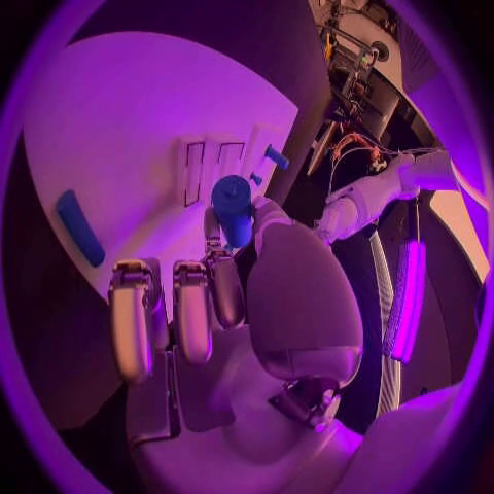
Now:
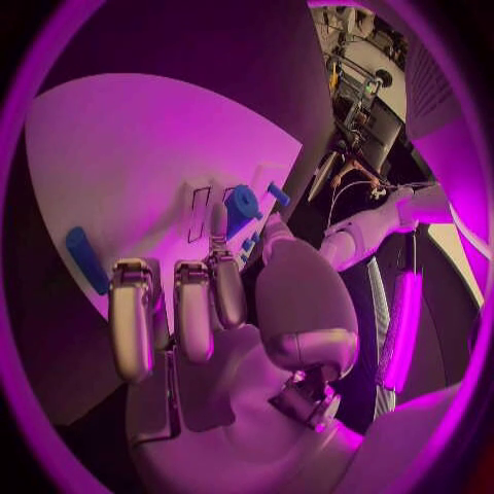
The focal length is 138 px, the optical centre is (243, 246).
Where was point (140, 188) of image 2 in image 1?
[131, 146]
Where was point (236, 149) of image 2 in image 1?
[230, 106]
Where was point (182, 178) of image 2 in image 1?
[175, 135]
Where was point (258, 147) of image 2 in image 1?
[254, 106]
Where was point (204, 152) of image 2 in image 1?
[197, 108]
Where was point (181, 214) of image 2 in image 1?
[176, 175]
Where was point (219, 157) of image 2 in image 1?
[213, 114]
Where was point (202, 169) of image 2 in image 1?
[196, 125]
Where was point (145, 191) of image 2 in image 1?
[137, 150]
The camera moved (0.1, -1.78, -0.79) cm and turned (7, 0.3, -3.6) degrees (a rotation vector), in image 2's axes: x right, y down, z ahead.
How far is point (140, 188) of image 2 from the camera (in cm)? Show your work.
Same point in image 1: (131, 146)
Lens distortion: too large to triangulate
Estimated depth: about 8.2 cm
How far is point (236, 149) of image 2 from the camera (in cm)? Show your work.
Same point in image 1: (230, 106)
Lens distortion: too large to triangulate
Estimated depth: about 13.7 cm
